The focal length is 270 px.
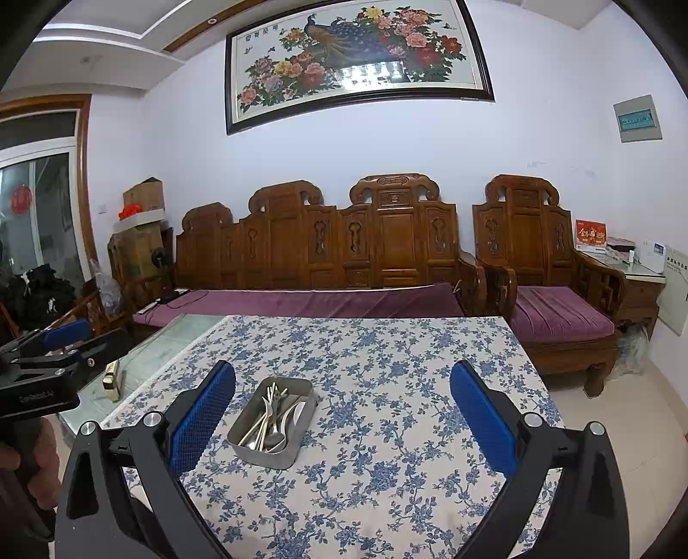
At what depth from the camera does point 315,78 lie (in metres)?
1.308

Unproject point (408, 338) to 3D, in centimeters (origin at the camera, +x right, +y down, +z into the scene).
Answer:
(19.8, 14.4, 76.7)

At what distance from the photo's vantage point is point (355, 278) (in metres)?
1.558

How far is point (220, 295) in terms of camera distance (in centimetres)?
168.5

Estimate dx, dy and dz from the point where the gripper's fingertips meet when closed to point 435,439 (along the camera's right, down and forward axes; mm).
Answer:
(173, 240, 286)

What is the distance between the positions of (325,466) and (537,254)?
5.132 feet

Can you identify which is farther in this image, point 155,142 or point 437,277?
point 155,142

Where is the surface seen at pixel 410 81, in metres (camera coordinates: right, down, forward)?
(0.413, -1.265, 1.192)

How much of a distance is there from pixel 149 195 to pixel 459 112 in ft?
7.980

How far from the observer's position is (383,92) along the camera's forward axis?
126.3cm

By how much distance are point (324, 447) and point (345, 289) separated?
3.863 feet

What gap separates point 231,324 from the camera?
0.965 metres

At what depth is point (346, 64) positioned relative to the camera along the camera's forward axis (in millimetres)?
1232

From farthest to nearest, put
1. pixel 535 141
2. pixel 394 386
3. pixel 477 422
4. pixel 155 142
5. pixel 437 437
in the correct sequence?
pixel 155 142 → pixel 535 141 → pixel 394 386 → pixel 437 437 → pixel 477 422

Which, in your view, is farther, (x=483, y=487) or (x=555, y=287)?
(x=555, y=287)

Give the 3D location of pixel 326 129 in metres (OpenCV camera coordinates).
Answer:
(-0.101, -1.005, 1.434)

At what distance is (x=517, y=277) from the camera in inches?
51.89

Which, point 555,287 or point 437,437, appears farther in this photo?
point 555,287

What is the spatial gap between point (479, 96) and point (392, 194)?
87.9 centimetres

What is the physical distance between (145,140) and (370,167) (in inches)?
88.94

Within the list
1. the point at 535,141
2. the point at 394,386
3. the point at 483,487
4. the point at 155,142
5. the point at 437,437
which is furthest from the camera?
the point at 155,142

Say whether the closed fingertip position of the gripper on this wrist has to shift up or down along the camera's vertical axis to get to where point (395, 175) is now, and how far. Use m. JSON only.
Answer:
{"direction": "up", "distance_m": 0.703}

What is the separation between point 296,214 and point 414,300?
2.960 ft

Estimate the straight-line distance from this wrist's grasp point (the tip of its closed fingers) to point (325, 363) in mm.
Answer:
591

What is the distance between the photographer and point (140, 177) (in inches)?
74.52

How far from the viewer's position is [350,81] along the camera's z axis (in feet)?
4.184

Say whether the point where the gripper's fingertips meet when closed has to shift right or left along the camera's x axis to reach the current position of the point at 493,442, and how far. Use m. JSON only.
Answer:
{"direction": "right", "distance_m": 0.048}
